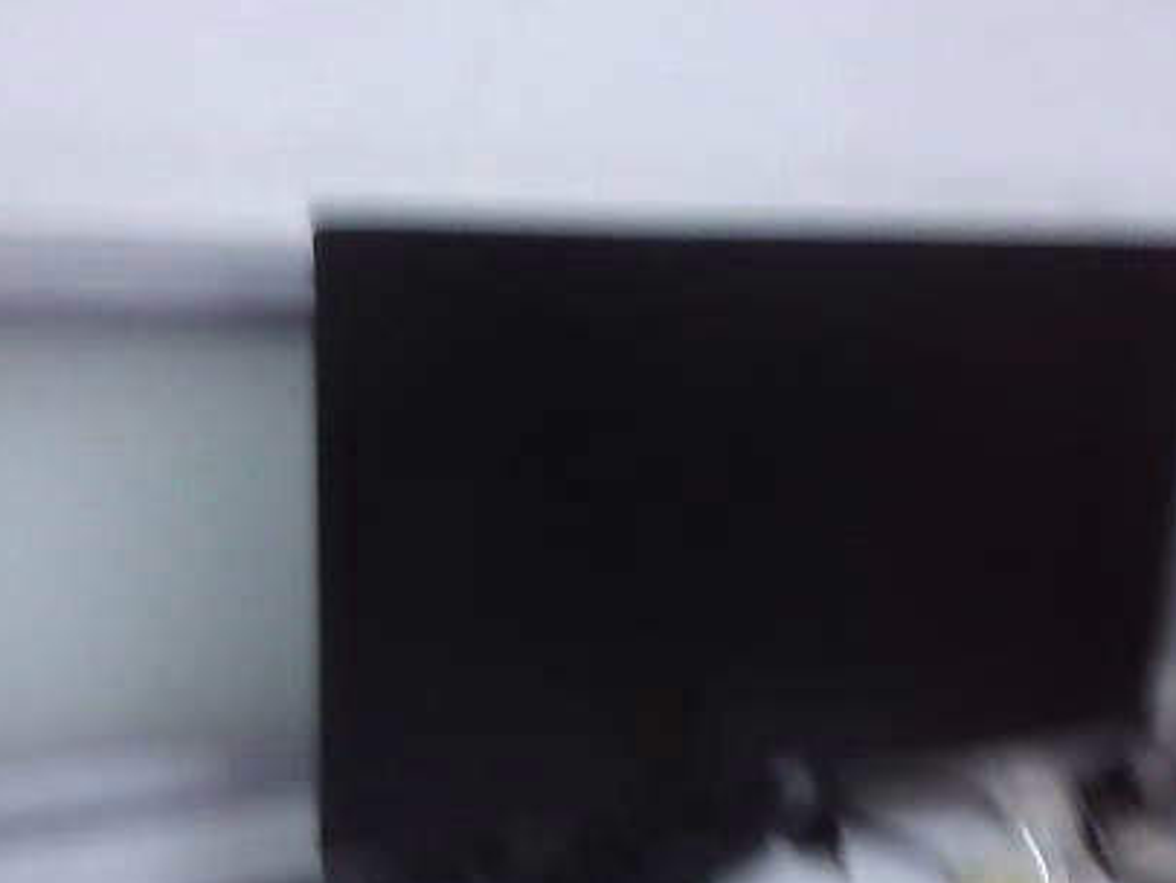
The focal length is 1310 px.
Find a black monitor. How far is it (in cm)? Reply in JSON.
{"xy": [689, 509], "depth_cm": 66.9}
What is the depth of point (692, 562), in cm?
67.9
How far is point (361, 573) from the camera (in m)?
0.612
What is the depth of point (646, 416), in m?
0.645
